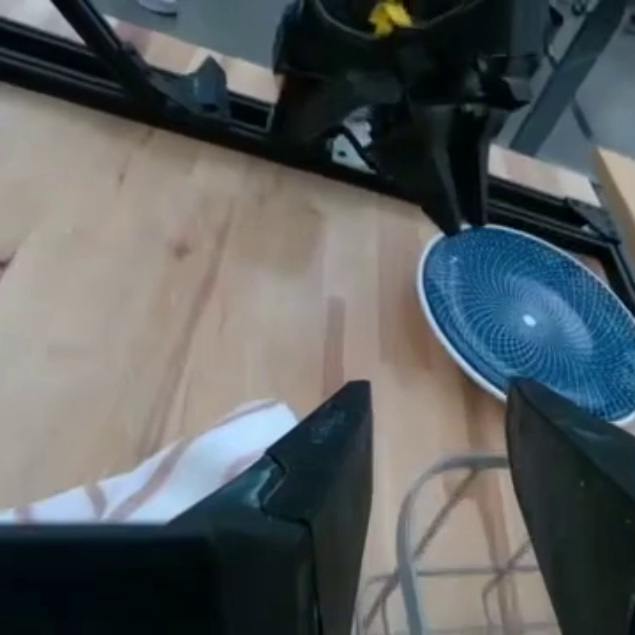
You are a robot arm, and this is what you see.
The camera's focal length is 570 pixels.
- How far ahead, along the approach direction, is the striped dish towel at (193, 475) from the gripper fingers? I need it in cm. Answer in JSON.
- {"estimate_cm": 11.3}
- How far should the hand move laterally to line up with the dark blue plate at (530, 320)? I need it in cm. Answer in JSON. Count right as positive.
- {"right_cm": 12.5}
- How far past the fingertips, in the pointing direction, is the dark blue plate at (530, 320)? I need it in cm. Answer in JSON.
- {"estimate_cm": 38.9}
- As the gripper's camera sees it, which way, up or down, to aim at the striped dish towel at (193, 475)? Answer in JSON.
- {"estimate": "down"}
